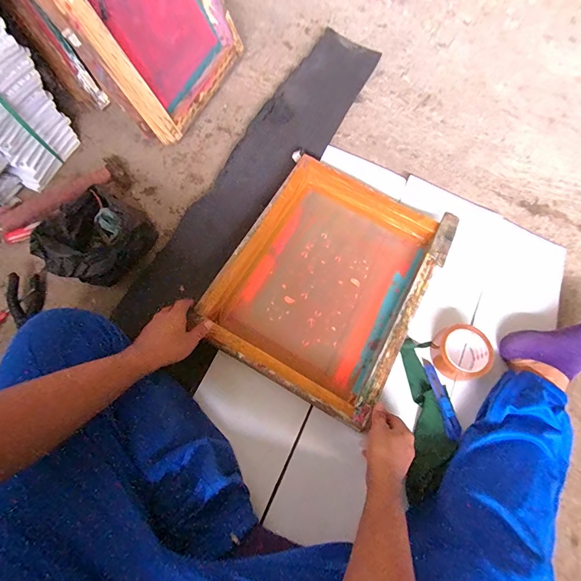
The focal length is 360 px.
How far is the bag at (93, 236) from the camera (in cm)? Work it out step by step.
Opposite edges: (55, 275), (127, 204)
Real size across the line of sight ≈ 19.4 cm
Apparent size = √((127 - 55)² + (275 - 204)²) = 101 px
Distance from the camera = focal length × real size / apparent size = 360 × 19.4 / 101 = 69.1 cm
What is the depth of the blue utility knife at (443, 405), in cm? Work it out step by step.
Opposite edges: (424, 359), (458, 442)
Real size across the line of sight ≈ 16.5 cm
Apparent size = √((458 - 424)² + (442 - 359)²) = 90 px
Distance from the camera = focal length × real size / apparent size = 360 × 16.5 / 90 = 66.0 cm
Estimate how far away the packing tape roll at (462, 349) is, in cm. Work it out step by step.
Opposite edges: (430, 352), (494, 352)
Real size across the line of sight ≈ 12.1 cm
Apparent size = 494 - 430 = 64 px
Distance from the camera = focal length × real size / apparent size = 360 × 12.1 / 64 = 68.1 cm
